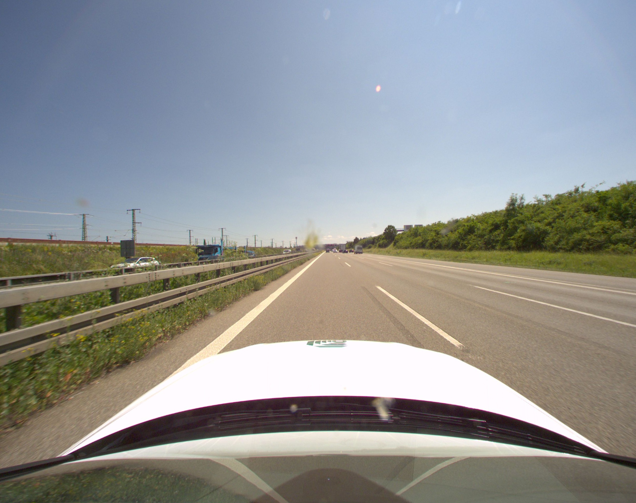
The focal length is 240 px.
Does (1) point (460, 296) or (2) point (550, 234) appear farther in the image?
(2) point (550, 234)

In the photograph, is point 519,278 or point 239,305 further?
point 519,278

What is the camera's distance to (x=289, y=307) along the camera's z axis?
6.49 metres

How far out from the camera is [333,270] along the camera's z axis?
58.5ft

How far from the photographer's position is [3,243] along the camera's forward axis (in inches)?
1063

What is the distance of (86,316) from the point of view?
3308mm

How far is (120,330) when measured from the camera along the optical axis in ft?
12.0

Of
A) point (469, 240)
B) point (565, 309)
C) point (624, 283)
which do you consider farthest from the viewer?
point (469, 240)

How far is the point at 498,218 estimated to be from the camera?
110 ft

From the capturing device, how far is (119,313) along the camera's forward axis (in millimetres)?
3970

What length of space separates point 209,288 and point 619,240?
27.5m

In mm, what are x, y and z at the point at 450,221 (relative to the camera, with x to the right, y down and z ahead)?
(28516, -6337, 51859)

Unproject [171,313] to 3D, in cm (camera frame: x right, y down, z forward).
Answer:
(-282, 118, 480)

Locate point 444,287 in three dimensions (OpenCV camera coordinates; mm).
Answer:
(4773, 1347, 9127)

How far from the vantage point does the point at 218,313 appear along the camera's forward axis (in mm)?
6041

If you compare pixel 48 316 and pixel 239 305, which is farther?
pixel 239 305

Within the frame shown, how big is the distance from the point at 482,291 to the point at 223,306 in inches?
327

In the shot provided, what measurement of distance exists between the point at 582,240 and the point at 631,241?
127 inches

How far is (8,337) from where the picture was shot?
2.53m

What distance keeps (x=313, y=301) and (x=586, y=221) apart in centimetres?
2779

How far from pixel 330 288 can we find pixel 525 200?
106 feet

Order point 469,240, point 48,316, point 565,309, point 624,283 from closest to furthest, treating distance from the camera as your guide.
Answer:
point 48,316 → point 565,309 → point 624,283 → point 469,240

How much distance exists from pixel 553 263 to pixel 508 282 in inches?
507
